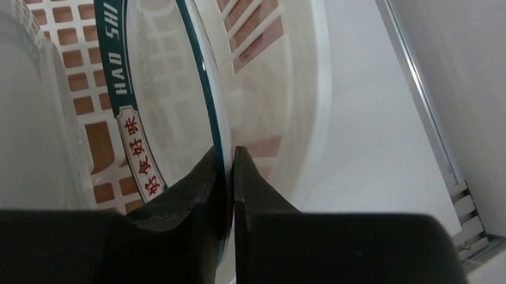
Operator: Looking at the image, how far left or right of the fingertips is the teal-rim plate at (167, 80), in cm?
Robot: Left: 4.2 centimetres
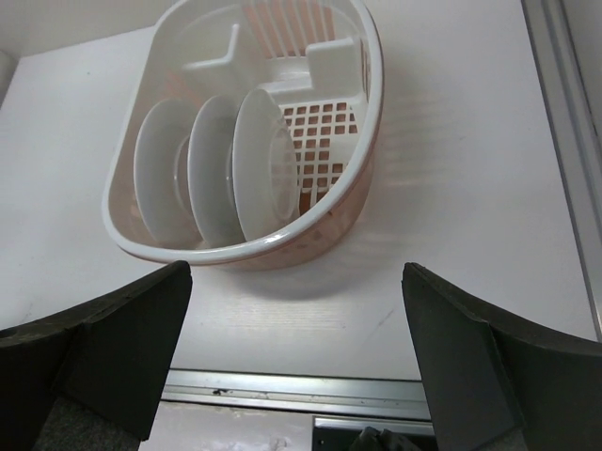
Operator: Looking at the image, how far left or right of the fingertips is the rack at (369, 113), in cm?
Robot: Right: 6.6 centimetres
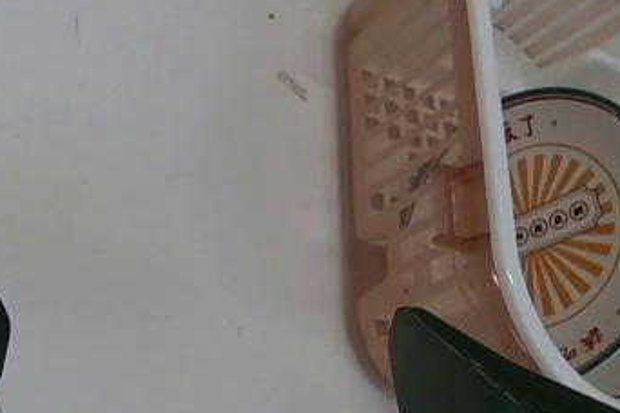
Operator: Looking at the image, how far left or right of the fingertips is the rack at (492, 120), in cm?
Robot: Right: 15.4 centimetres
